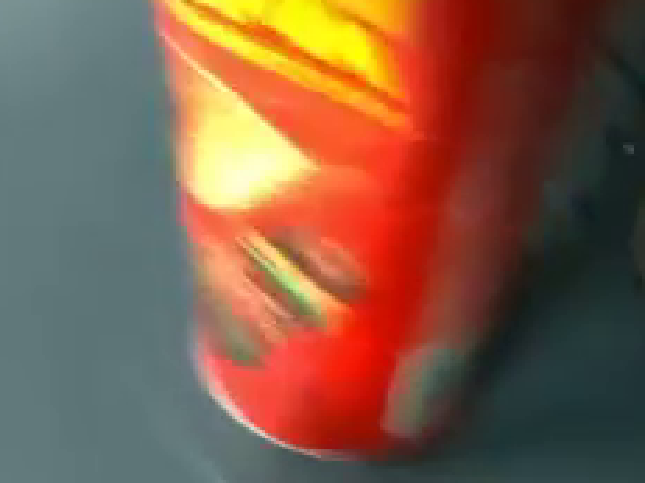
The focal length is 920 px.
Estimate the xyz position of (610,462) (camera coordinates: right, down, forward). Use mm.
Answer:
(67, 52, 222)

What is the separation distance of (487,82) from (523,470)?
0.127 m

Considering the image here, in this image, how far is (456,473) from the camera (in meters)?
0.220

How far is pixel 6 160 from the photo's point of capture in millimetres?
267

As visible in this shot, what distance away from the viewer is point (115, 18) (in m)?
0.306

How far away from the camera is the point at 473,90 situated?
0.397ft

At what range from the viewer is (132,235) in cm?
25.6

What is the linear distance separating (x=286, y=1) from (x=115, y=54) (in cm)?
19.7

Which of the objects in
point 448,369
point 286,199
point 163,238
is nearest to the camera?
point 286,199

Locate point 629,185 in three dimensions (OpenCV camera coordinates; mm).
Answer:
(71, -13, 224)

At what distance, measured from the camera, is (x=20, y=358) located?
229 millimetres

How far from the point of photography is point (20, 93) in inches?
11.15

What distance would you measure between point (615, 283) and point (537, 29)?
143 mm

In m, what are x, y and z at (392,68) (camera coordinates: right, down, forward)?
(0.008, -0.022, 0.117)

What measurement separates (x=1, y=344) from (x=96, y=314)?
1.02 inches

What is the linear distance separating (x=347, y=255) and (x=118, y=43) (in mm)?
179

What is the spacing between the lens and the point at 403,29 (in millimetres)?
112

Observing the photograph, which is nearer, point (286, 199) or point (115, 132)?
point (286, 199)

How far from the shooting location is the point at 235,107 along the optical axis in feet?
0.440

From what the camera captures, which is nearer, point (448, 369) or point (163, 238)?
point (448, 369)

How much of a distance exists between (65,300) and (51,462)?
0.046 m

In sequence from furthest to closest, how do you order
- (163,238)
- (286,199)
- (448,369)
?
(163,238), (448,369), (286,199)
